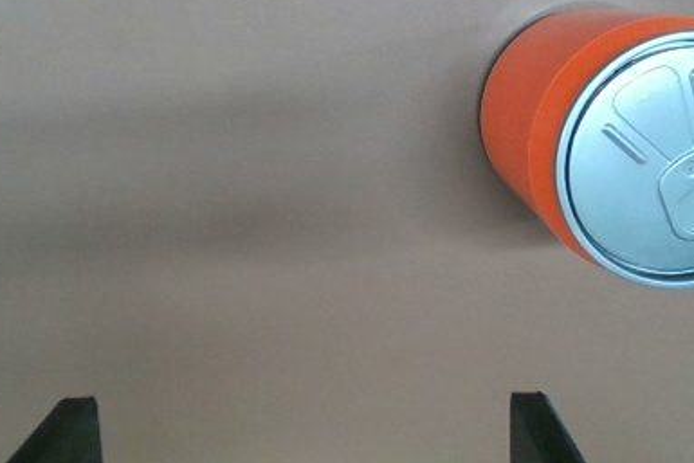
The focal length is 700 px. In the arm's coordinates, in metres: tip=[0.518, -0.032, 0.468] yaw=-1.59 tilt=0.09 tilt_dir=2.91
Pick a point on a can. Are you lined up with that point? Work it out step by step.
Can: at (658, 137)
Where the gripper would land: (344, 108)
Offset right in the picture ~ 0.196 m
Offset up in the picture ~ 0.009 m (as if seen from straight overhead; perspective puts the point's pixel below the landing spot)
Picture right, in the arm's axes = (cos(yaw), sin(yaw)) = (cos(-1.59), sin(-1.59)) = (-0.019, -1.000)
Picture up, in the arm's axes = (-sin(yaw), cos(yaw)) = (1.000, -0.019)
Move = offset right * picture right + offset up * picture up = 0.196 * (-0.019, -1.000) + 0.009 * (1.000, -0.019) = (0.005, -0.196) m
Target = tip + move = (0.518, -0.032) + (0.005, -0.196) = (0.523, -0.228) m
Length of the move = sqrt(0.005**2 + (-0.196)**2) = 0.196 m
Lined up (within 0.02 m)? 0.196 >= 0.02, so no
